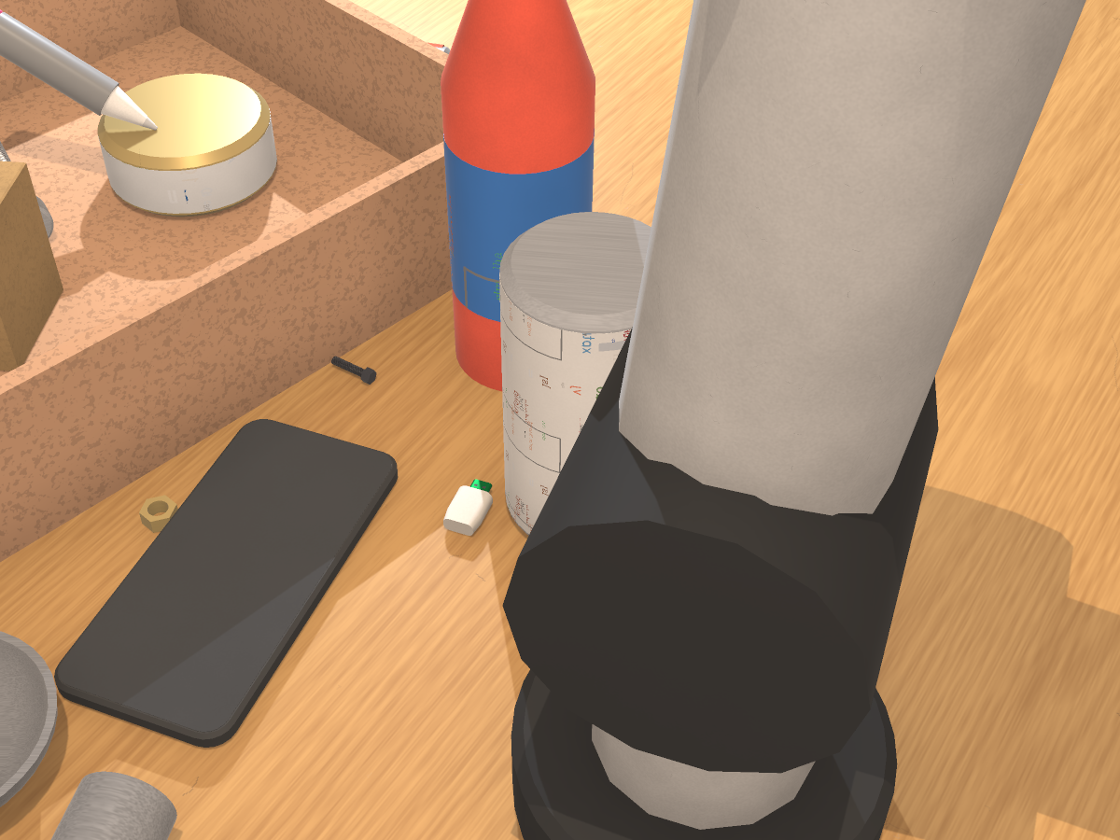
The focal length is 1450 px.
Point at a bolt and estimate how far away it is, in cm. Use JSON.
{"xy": [356, 370], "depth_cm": 64.1}
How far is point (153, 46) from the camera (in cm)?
84.1
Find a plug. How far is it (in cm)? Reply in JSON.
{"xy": [469, 508], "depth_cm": 57.8}
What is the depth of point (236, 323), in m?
0.594
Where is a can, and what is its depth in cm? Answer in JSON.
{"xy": [190, 146], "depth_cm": 70.5}
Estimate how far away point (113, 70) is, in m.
0.821
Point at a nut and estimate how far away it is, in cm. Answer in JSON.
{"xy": [157, 508], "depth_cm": 58.3}
